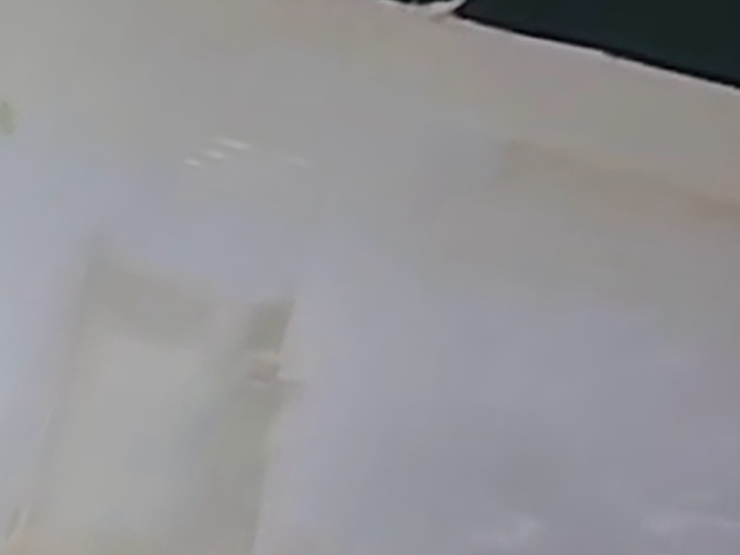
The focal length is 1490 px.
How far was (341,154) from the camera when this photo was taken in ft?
1.605

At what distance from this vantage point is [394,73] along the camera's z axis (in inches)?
20.24

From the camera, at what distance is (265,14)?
0.517m

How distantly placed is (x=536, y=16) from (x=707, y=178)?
0.264ft

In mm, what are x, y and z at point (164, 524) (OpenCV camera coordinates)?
(-54, 65, 391)

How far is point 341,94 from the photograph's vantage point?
50.4 centimetres

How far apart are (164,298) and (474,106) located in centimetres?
13.7

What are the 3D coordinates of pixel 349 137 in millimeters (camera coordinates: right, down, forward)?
(-7, -46, 495)

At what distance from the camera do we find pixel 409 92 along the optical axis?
1.676ft

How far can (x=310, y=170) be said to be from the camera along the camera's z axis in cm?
48.2

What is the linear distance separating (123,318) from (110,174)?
5.4 cm

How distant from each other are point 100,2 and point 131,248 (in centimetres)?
10.4

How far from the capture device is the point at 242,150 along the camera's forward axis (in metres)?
0.482

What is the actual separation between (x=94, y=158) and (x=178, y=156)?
2.7cm

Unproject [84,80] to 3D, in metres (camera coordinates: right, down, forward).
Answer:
(-0.093, -0.065, 0.483)

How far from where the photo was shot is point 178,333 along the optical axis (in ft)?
1.411

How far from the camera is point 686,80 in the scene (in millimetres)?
544

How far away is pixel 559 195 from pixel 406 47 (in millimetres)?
74
